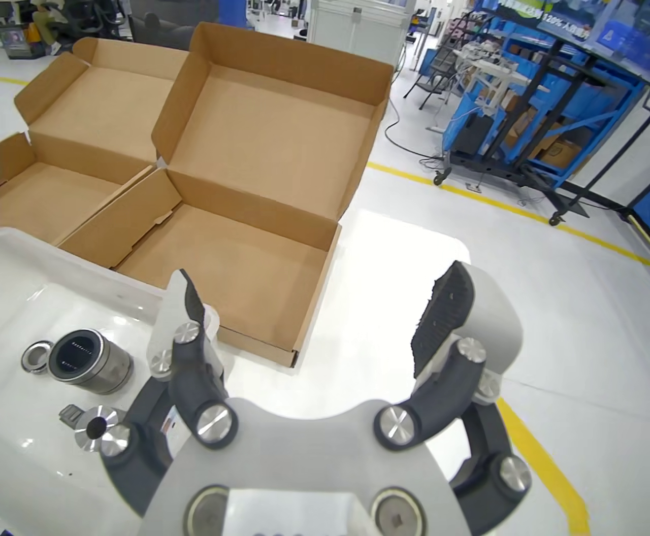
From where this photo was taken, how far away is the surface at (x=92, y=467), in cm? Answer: 20.9
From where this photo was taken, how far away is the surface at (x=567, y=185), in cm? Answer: 209.0
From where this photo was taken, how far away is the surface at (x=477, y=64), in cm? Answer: 154.1
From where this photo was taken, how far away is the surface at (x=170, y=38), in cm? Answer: 242.3
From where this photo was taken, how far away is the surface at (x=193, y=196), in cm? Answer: 41.6
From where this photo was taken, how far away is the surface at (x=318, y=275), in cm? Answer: 38.8
